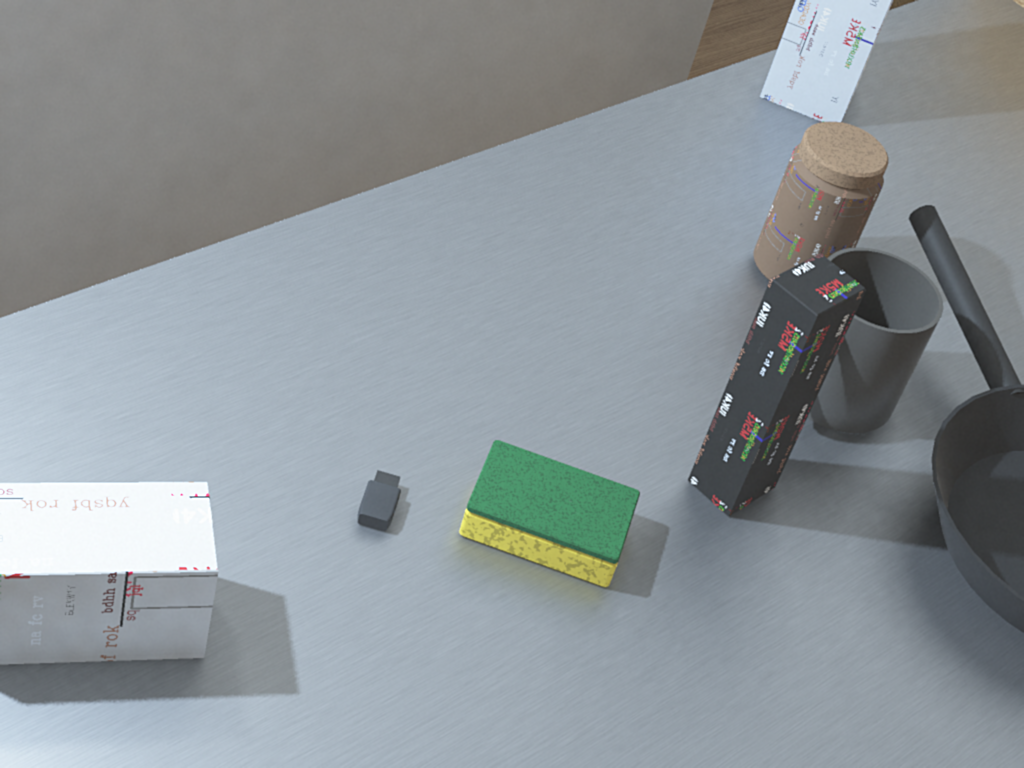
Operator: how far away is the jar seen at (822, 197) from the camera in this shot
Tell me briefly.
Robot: I'd say 135.2 cm.
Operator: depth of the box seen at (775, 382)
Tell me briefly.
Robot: Looks like 115.5 cm.
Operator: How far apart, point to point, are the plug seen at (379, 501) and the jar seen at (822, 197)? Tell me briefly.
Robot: They're about 42.0 cm apart.
